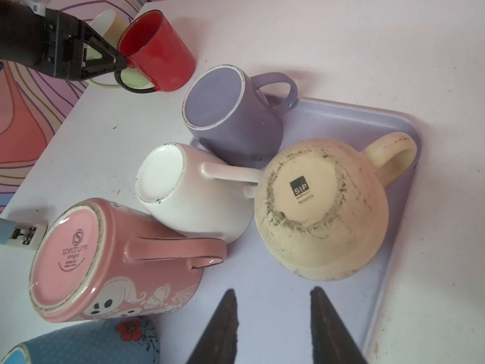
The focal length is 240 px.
**I'm trying to figure out if the purple mug near (231, 117) or the pink mug near (99, 275) is closer to the camera. Which? Tell me briefly.**
Closer: the pink mug

**I'm trying to figure out if the blue mug near (109, 349) or the beige mug near (320, 202) is closer to the camera. Which? Tell me briefly.**
Closer: the beige mug

**Any idea how wide the beige mug near (320, 202) is? Tell me briefly.**
Approximately 9.0 centimetres.

**How far do you reckon the beige mug near (320, 202) is from the purple mug near (231, 117)? Tell me briefly.**
Roughly 11.4 centimetres.

